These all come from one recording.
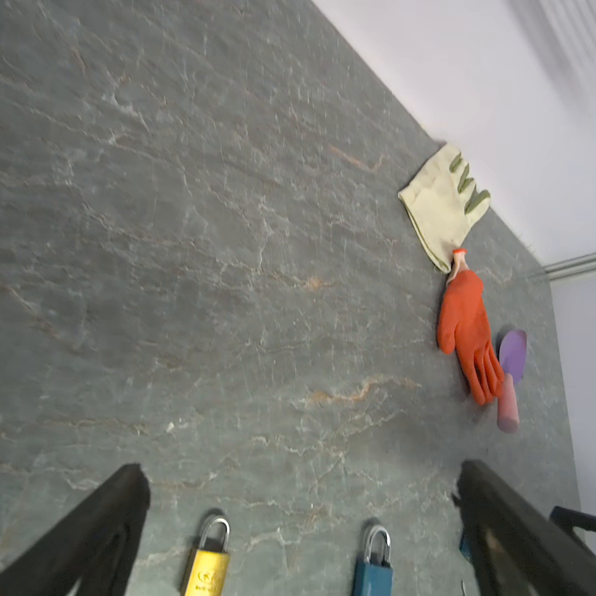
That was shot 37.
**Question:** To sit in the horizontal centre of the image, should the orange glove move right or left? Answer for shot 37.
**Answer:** left

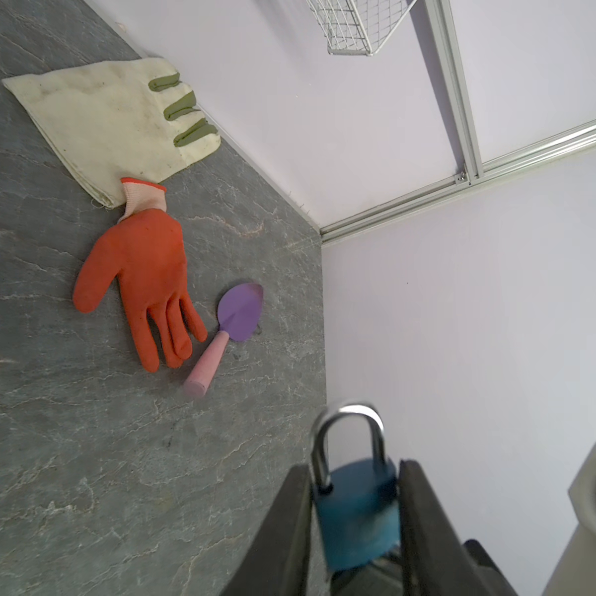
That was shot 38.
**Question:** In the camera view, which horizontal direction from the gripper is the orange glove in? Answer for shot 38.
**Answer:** left

